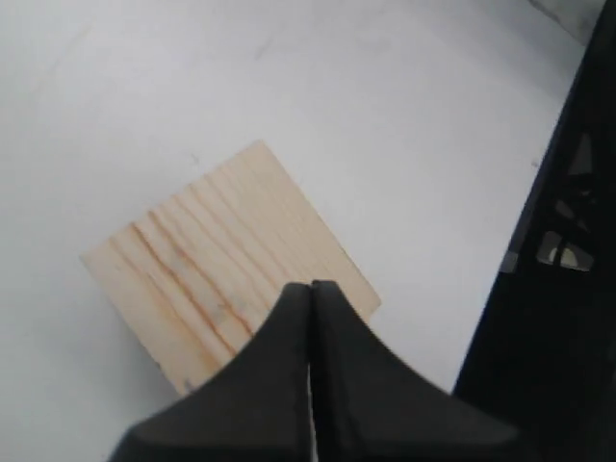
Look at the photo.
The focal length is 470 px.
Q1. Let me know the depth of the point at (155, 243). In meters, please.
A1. 0.168 meters.

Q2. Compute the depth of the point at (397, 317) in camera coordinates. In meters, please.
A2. 0.270 meters.

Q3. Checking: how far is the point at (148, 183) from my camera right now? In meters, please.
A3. 0.248 meters.

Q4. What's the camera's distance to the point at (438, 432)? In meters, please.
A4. 0.054 meters.

